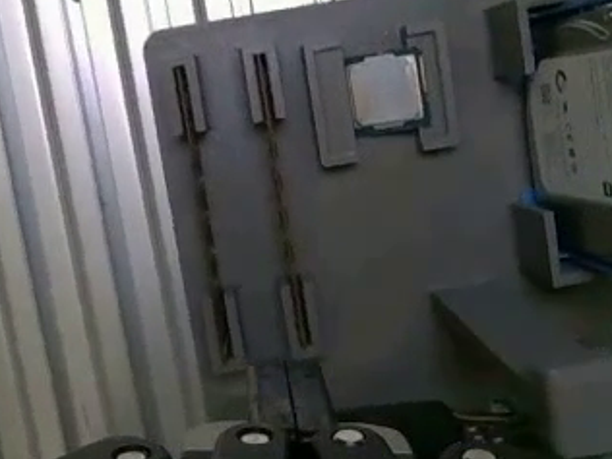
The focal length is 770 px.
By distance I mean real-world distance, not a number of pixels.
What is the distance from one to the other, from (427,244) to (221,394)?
0.400 ft

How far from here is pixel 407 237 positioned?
0.37 metres

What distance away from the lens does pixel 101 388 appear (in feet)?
1.23

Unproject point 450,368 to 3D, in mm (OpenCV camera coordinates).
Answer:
(68, 67, 384)

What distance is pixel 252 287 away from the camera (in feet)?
1.20

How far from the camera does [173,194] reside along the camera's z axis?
1.171 ft

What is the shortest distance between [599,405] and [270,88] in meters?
0.18

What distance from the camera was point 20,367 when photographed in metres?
0.37

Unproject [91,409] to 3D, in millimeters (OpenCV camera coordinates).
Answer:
(-106, 89, 376)

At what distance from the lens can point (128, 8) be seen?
1.141ft

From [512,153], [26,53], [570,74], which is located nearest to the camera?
[570,74]

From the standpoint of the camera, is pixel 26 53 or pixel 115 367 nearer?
pixel 26 53

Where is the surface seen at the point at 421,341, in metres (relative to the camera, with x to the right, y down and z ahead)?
(0.054, 0.053, 0.380)

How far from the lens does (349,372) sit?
0.38 meters

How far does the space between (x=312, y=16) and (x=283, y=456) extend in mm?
274

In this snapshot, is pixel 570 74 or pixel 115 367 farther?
pixel 115 367

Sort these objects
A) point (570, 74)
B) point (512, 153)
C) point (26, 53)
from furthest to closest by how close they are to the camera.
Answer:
point (512, 153)
point (26, 53)
point (570, 74)

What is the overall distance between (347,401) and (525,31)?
0.620ft

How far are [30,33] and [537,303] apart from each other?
0.900ft

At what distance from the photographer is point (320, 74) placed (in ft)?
1.14

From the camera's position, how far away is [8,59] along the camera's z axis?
0.34m

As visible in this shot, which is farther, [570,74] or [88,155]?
[88,155]

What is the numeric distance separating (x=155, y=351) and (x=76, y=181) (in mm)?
92
